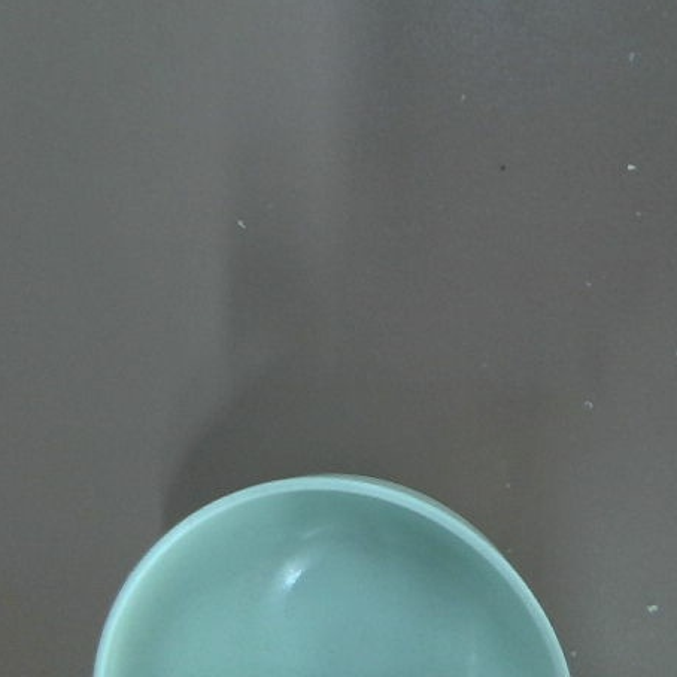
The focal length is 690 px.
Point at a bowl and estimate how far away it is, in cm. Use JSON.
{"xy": [315, 576], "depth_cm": 23.7}
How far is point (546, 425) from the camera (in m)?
0.236
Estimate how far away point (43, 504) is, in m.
0.257
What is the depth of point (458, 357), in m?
0.239
